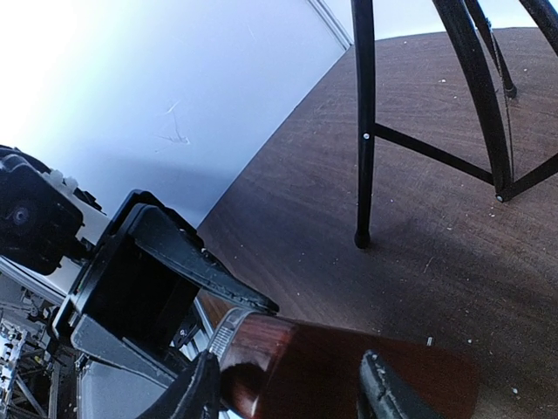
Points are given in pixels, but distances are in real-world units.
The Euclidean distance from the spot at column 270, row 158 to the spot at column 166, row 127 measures 246 millimetres.
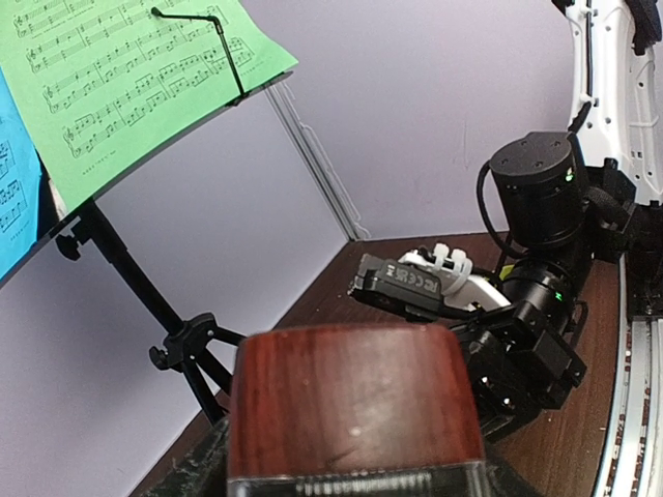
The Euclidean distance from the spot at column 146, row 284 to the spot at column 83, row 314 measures 414 millimetres.
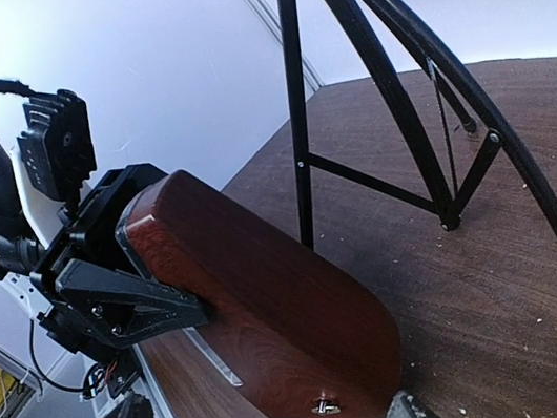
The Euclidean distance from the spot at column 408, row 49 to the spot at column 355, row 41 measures 100 millimetres.
